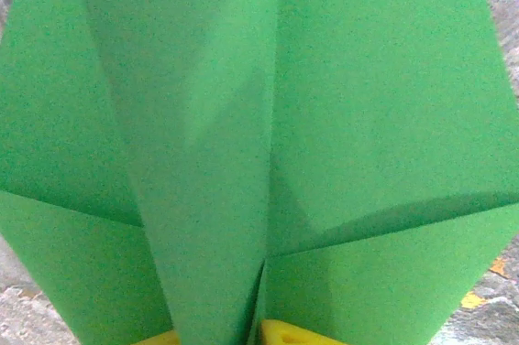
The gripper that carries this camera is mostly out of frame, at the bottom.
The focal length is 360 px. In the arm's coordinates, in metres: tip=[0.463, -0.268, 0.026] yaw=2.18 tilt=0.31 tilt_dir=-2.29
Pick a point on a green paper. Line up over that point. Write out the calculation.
Green paper: pixel (90, 262)
Where the gripper would land: (235, 340)
Offset right in the picture ≈ -0.030 m
Offset up in the picture ≈ 0.025 m
Picture right, in the arm's axes = (cos(yaw), sin(yaw)) = (cos(2.18), sin(2.18)) = (-0.572, 0.820)
Picture up, in the arm's axes = (-sin(yaw), cos(yaw)) = (-0.820, -0.572)
Move = offset right × picture right + offset up × picture up = -0.030 × (-0.572, 0.820) + 0.025 × (-0.820, -0.572) = (-0.003, -0.039) m
New position = tip + move = (0.463, -0.268) + (-0.003, -0.039) = (0.460, -0.307) m
Length of the move = √((-0.003)² + (-0.039)²) = 0.039 m
Already lined up (within 0.02 m)? 0.039 ≥ 0.02, so no
